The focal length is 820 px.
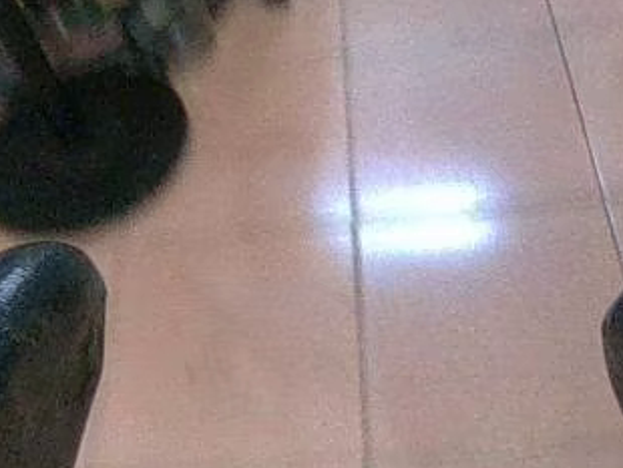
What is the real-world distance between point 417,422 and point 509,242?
0.781 feet

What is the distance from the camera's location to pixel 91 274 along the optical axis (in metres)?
0.10

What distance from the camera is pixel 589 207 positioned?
0.94 m

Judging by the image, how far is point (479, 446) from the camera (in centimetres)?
82.9

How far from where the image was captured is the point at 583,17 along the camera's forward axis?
1104 mm

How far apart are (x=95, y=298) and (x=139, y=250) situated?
0.95 metres

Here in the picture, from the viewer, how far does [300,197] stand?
1.03 meters

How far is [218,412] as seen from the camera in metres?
0.90

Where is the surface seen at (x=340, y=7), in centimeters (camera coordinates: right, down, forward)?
(4.3, -33.3, 121.4)

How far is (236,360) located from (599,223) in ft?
1.45

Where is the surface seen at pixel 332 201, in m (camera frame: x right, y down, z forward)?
(0.026, -0.039, 1.019)

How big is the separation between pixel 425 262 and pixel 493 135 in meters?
0.20

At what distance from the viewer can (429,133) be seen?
3.436ft

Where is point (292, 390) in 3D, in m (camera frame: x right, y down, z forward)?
(-0.021, 0.173, 0.899)

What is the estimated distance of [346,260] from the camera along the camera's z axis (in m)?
0.97

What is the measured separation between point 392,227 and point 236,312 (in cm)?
21.1

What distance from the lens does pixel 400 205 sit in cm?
99.7
